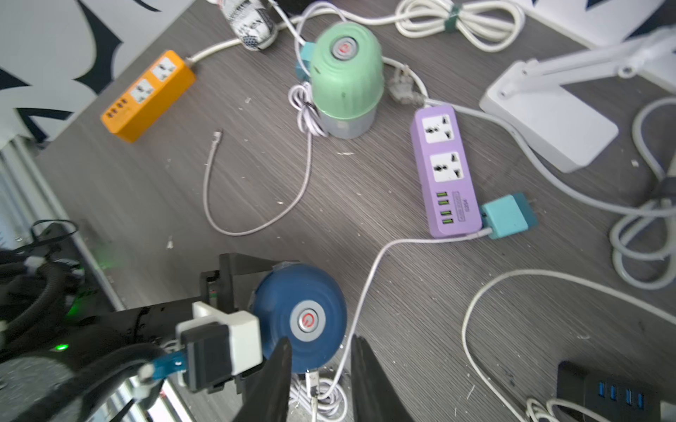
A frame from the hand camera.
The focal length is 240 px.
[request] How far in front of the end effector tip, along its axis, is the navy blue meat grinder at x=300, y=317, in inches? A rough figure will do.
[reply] 4
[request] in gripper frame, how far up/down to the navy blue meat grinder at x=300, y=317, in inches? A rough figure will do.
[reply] down: 3
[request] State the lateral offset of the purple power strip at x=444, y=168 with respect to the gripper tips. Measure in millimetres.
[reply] right: 145
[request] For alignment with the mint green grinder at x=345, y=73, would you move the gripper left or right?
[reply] right
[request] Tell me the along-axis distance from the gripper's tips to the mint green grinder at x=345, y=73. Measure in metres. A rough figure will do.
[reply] 0.22
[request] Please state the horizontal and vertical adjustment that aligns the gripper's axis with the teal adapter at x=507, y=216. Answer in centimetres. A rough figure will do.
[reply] right: 21, then down: 4
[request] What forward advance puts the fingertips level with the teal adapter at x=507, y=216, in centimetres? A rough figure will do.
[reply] 18
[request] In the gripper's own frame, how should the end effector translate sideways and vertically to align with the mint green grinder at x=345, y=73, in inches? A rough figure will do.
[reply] right: 1, then up: 4
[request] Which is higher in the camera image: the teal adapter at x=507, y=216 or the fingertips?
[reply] the teal adapter at x=507, y=216
